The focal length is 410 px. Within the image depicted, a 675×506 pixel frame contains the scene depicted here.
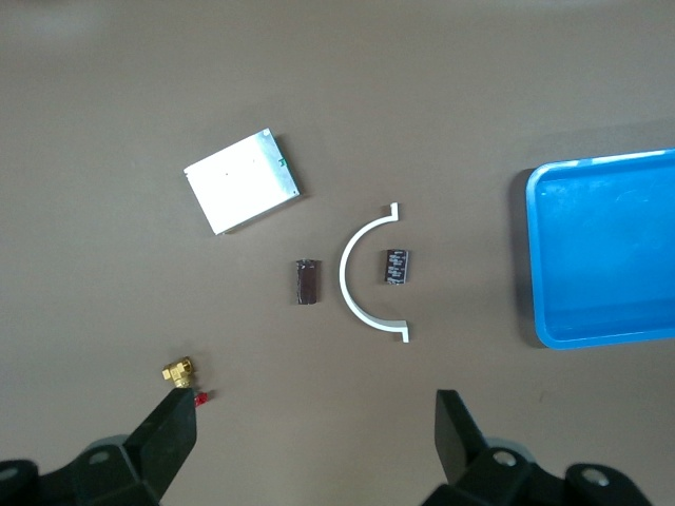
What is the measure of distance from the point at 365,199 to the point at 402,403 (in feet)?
1.02

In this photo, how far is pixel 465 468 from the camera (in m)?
0.11

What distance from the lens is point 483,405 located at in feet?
2.03

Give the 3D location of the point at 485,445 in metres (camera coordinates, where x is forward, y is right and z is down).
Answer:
(0.116, 0.041, 0.054)

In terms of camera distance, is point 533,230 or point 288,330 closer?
point 533,230

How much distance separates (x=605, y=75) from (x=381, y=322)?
1.546 feet

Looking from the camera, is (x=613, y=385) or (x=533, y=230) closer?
(x=533, y=230)

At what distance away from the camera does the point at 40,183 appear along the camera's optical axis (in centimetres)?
59.5

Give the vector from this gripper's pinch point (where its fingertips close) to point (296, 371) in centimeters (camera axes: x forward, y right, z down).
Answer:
(45.4, -5.6, 11.0)

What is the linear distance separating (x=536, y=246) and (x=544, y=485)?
0.51 metres

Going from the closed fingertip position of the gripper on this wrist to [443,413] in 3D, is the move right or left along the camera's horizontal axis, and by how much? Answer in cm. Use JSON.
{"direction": "right", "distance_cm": 4.5}

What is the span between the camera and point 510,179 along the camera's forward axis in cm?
58.5

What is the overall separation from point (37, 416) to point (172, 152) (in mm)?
462

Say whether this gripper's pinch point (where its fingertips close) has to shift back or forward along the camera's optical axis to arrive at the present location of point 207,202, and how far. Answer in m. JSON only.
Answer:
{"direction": "forward", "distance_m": 0.392}

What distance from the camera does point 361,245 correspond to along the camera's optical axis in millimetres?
598

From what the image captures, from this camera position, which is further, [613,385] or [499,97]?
[613,385]

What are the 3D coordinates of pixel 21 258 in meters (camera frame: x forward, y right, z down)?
(0.606, -0.477, 0.002)

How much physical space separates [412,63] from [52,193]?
55.6 centimetres

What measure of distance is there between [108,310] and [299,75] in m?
0.45

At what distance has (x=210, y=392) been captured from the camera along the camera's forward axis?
62.3cm

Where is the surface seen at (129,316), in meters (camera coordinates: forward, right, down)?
(0.613, -0.319, 0.089)

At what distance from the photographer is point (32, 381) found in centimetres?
62.4

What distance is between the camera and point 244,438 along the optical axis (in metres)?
0.63

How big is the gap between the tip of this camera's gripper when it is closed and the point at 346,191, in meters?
0.46

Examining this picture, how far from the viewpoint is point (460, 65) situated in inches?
22.50
